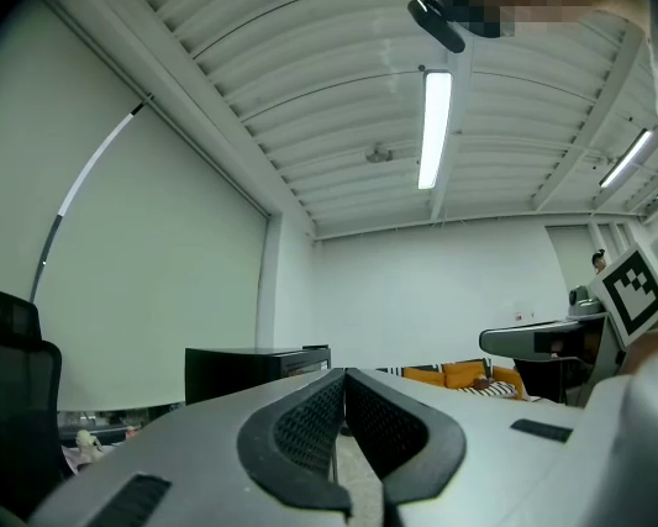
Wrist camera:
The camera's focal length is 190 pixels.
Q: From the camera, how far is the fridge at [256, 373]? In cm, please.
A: Approximately 41.2 cm
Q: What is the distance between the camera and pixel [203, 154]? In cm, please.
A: Approximately 137.9 cm
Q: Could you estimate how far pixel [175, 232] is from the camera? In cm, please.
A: Approximately 114.4 cm
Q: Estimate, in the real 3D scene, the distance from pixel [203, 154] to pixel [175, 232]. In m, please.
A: Approximately 0.777 m
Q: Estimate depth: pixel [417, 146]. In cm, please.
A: Approximately 171.1 cm
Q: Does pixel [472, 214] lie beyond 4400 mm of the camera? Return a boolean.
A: False
